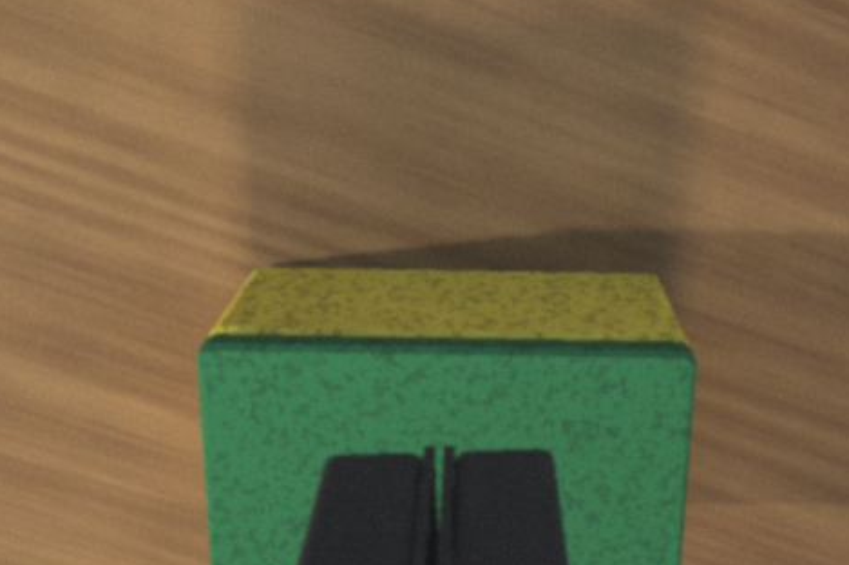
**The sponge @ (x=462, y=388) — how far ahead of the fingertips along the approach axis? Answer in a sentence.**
The gripper's remaining advance to be level with the sponge @ (x=462, y=388) is 4.0cm.

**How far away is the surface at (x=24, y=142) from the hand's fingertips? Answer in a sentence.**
Measured at the fingertips, my distance to the surface at (x=24, y=142) is 12.4cm.

